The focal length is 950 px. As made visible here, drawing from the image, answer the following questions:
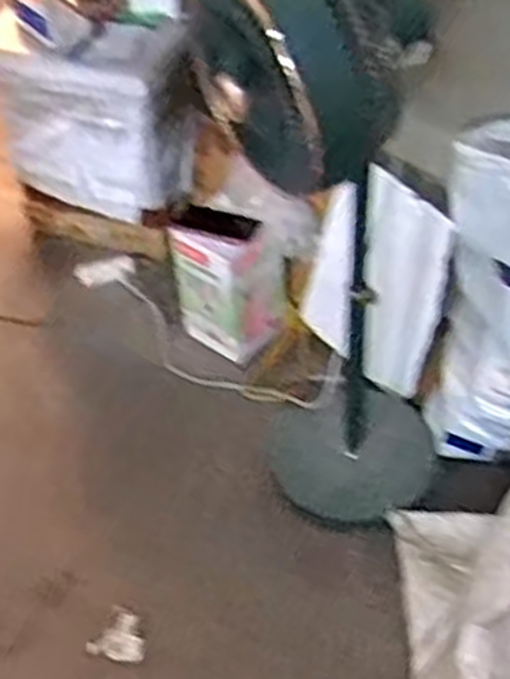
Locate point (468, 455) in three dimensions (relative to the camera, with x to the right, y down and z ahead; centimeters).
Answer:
(39.4, 21.3, 171.4)

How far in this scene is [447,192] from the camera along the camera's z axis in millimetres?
1696

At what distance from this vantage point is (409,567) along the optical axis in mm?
1607

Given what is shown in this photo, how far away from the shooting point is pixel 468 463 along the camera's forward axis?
1713 millimetres

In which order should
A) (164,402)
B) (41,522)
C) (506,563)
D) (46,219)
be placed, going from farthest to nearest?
(46,219) → (164,402) → (41,522) → (506,563)

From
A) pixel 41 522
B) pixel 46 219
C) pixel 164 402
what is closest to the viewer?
pixel 41 522

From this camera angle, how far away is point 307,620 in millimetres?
1565

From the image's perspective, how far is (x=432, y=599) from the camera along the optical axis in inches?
61.43

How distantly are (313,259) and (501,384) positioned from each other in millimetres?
521

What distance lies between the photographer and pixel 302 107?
1.080m

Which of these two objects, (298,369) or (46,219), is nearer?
(298,369)

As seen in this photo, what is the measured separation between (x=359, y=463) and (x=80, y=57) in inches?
40.28

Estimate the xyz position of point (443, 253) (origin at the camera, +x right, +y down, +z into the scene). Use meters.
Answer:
(0.338, -0.154, 1.703)

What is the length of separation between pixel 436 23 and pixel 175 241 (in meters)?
0.662

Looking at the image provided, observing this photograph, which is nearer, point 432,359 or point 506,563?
point 506,563

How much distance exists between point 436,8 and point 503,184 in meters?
0.277

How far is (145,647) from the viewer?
61.60 inches

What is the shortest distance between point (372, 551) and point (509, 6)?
2.962 feet

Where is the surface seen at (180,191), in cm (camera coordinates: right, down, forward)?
(-15.4, -30.9, 205.9)

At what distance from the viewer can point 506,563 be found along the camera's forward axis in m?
1.324

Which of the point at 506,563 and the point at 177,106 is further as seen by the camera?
the point at 177,106

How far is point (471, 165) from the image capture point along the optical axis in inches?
59.96

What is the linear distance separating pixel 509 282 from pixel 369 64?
54.4 cm
